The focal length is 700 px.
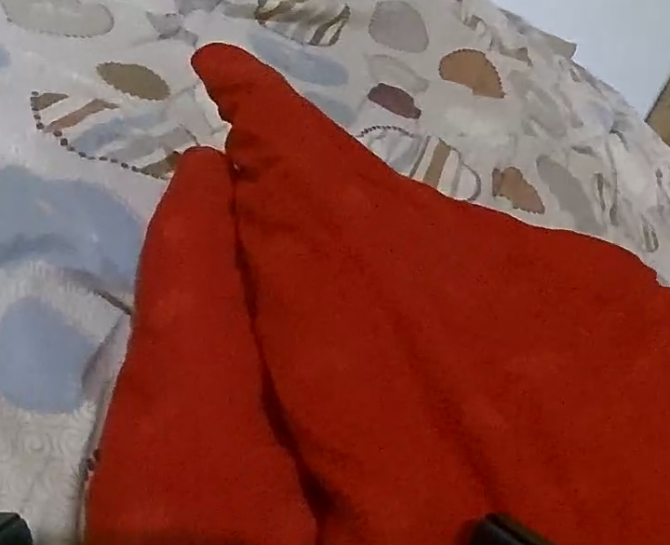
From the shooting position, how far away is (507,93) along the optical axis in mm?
550

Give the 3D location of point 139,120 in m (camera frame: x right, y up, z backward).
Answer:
(-0.082, 0.066, -0.283)

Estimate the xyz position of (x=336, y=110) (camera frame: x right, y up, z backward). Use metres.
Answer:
(0.002, 0.094, -0.396)

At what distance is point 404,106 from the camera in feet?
1.46

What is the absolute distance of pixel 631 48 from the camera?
1.48 m

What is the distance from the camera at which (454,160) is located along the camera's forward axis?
1.343 ft

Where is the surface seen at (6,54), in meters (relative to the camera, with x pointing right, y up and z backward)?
(-0.147, 0.105, -0.283)

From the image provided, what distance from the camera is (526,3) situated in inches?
55.80

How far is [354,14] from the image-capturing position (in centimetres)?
53.1

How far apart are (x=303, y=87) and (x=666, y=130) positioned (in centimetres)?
135.9

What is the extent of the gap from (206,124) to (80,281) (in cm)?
15.5

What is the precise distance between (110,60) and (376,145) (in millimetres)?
149

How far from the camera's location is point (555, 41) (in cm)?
126.2

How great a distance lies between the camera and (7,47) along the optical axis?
0.950 ft

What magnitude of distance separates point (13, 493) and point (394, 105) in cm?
36.3

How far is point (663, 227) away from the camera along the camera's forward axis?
58.4cm
